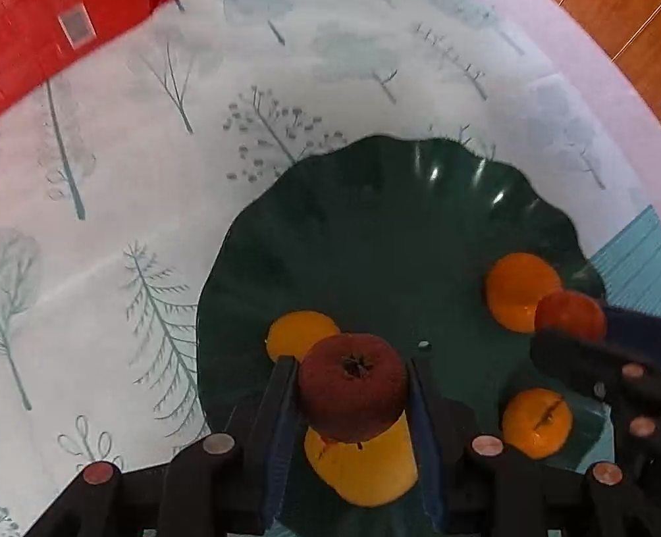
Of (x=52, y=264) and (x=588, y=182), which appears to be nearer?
(x=52, y=264)

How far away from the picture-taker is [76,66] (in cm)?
25.5

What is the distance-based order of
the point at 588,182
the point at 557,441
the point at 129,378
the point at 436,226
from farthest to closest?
the point at 588,182
the point at 436,226
the point at 129,378
the point at 557,441

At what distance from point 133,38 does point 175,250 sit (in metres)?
0.198

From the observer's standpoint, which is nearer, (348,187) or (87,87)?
(348,187)

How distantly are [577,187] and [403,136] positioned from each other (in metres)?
0.144

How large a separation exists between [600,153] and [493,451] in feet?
1.050

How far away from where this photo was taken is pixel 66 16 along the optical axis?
207mm

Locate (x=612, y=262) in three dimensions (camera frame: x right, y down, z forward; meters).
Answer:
(0.213, -0.005, 0.253)

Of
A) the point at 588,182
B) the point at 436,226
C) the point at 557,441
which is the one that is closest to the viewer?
the point at 557,441

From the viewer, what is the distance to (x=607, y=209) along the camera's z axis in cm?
26.6

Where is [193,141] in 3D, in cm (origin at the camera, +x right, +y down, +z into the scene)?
(-9.0, -8.2, 24.4)

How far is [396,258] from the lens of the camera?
0.742ft

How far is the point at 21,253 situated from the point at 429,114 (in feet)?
0.980

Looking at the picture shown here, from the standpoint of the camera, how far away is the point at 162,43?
26.6 cm

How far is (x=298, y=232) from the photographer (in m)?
0.217

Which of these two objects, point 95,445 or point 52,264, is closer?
point 95,445

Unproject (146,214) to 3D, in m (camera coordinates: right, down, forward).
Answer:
(-0.112, -0.033, 0.228)

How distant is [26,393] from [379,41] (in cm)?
35.5

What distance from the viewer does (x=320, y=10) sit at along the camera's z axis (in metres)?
0.290

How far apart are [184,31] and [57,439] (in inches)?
12.09

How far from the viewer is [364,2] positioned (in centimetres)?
29.8

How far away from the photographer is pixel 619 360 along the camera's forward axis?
0.101 meters
